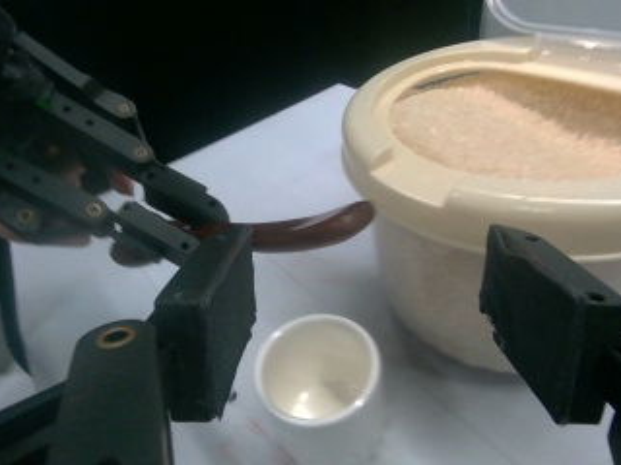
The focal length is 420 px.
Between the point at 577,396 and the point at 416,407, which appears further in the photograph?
the point at 416,407

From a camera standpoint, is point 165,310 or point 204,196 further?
point 204,196

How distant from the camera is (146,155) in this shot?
17.9 cm

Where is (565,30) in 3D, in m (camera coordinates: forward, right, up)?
(0.246, 0.155, 0.123)

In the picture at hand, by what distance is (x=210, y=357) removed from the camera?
74mm

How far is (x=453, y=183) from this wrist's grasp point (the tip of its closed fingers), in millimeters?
82

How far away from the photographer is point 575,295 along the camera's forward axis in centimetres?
6.9

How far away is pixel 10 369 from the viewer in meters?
0.333

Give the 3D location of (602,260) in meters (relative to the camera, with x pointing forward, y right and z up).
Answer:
(0.155, 0.112, -0.011)

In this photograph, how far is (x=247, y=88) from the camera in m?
1.225

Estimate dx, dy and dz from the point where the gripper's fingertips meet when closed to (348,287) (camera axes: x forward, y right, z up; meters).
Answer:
(0.228, 0.016, -0.038)

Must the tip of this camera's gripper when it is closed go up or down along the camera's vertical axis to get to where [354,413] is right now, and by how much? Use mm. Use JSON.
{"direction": "down", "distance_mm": 76}

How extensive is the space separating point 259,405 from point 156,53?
0.996 meters

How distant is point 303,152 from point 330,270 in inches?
8.11

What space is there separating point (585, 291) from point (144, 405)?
0.233 feet

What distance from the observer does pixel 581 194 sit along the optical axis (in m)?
0.153

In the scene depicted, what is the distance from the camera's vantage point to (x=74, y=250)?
435mm

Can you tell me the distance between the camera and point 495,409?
24.4 centimetres

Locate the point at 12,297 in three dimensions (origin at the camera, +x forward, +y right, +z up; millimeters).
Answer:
(397, -272, -59)

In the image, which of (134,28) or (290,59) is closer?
(134,28)

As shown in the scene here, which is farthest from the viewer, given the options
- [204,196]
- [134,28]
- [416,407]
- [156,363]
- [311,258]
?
[134,28]

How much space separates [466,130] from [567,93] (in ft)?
0.286

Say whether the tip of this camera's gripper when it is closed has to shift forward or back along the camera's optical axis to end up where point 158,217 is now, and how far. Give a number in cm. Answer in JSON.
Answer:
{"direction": "forward", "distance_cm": 5.3}

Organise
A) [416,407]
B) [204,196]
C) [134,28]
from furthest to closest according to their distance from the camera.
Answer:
[134,28] → [416,407] → [204,196]

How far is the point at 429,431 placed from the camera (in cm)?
24.3

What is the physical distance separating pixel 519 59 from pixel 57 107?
0.256 m

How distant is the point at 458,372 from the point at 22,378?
0.316 metres
